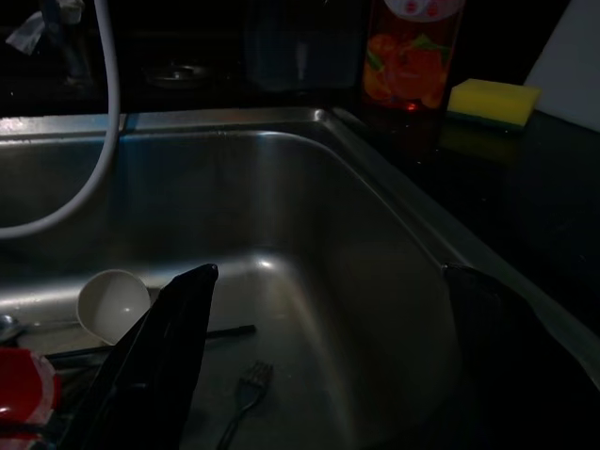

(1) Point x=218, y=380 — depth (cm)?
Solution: In this image, the depth of point x=218, y=380 is roughly 37.1 centimetres.
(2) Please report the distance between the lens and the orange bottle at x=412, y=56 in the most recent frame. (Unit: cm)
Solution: Relative to the camera, the orange bottle at x=412, y=56 in the most recent frame sits at a depth of 36.6 centimetres.
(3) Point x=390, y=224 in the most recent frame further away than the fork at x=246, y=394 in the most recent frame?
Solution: No.
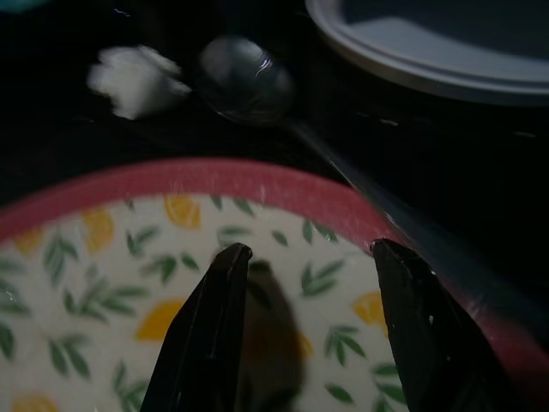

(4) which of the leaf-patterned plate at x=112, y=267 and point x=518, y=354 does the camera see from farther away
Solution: Checking the leaf-patterned plate at x=112, y=267 against point x=518, y=354, the farther from the camera turns out to be the leaf-patterned plate at x=112, y=267.
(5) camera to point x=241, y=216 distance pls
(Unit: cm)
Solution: Point x=241, y=216 is at a depth of 12.5 centimetres.
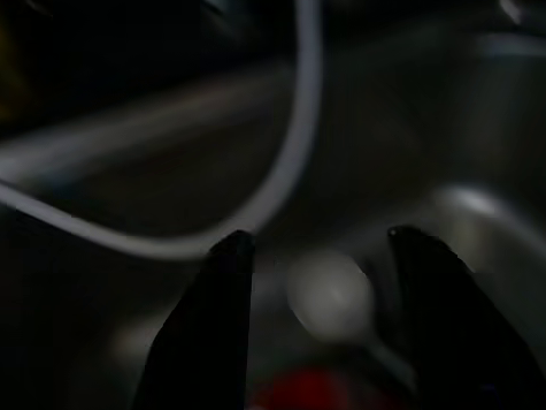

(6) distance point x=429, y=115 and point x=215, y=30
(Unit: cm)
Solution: As the crow flies, point x=429, y=115 to point x=215, y=30 is 20.4 centimetres.
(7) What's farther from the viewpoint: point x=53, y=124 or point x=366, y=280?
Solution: Given point x=53, y=124 and point x=366, y=280, the farther one from the lens is point x=366, y=280.
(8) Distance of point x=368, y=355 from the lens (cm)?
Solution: The estimated depth of point x=368, y=355 from the camera is 39.6 centimetres.
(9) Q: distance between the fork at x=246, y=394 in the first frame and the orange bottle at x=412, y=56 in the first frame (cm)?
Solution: Measured point to point, the fork at x=246, y=394 in the first frame and the orange bottle at x=412, y=56 in the first frame are 36.0 centimetres apart.
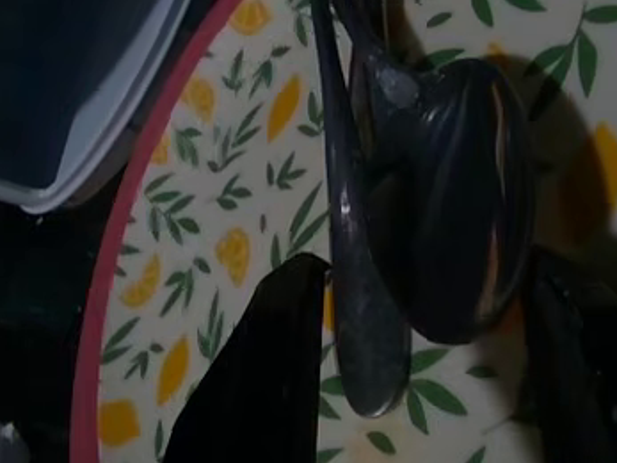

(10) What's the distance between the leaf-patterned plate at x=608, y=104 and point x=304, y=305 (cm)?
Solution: Taking depth into account, the leaf-patterned plate at x=608, y=104 and point x=304, y=305 are 6.6 centimetres apart.
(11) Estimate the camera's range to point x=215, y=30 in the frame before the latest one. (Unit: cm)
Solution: The z-distance from the camera to point x=215, y=30 in the frame before the latest one is 36.4 centimetres.
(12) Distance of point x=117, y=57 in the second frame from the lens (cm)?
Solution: From the look of it, point x=117, y=57 in the second frame is 18.1 centimetres from the camera.
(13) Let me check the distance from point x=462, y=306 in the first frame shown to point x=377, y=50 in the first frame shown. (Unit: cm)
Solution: Point x=377, y=50 in the first frame shown lies at a distance from point x=462, y=306 in the first frame shown of about 33.8 centimetres.
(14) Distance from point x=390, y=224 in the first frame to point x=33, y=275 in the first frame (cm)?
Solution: Measured in 3D, the distance from point x=33, y=275 in the first frame to point x=390, y=224 in the first frame is 39.4 centimetres.
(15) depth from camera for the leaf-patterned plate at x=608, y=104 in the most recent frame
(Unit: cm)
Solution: The leaf-patterned plate at x=608, y=104 in the most recent frame is at a depth of 12.1 centimetres.
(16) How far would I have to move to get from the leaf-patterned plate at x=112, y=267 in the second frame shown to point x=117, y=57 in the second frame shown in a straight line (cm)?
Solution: Measured in 3D, the distance from the leaf-patterned plate at x=112, y=267 in the second frame shown to point x=117, y=57 in the second frame shown is 11.9 centimetres.
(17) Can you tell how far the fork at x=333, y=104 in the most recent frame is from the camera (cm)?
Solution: Measured from the camera, the fork at x=333, y=104 in the most recent frame is 15.0 centimetres away.
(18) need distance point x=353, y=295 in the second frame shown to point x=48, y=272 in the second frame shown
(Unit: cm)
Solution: The real-world distance between point x=353, y=295 in the second frame shown and point x=48, y=272 in the second frame shown is approximately 10.4 centimetres.
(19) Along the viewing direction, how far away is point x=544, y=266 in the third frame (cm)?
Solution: The range from the camera to point x=544, y=266 in the third frame is 43.1 centimetres.
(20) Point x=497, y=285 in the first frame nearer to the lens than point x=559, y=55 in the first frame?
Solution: Yes.
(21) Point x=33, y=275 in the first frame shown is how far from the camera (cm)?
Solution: Seen from the camera, point x=33, y=275 in the first frame shown lies at a depth of 42.6 centimetres.
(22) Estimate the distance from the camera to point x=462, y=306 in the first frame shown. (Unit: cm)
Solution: The scene depth at point x=462, y=306 in the first frame shown is 9.8 centimetres.
